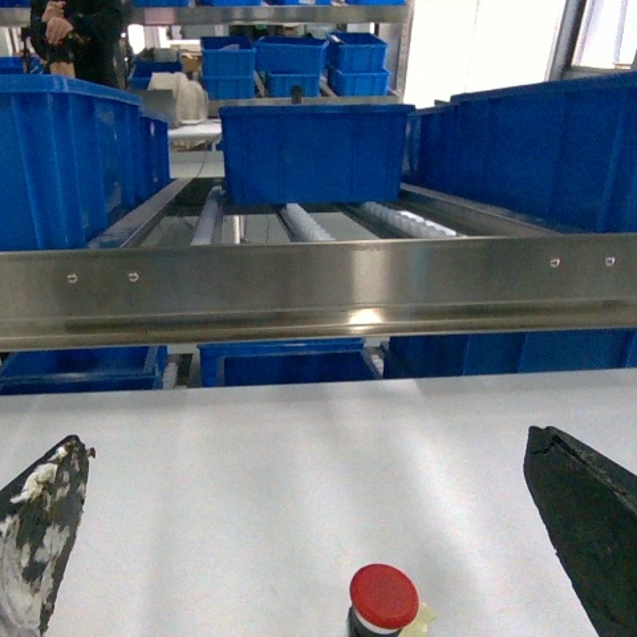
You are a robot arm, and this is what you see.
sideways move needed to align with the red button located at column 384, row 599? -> 0.059 metres to the right to line up with the red button located at column 384, row 599.
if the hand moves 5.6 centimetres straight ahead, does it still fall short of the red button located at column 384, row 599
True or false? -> true
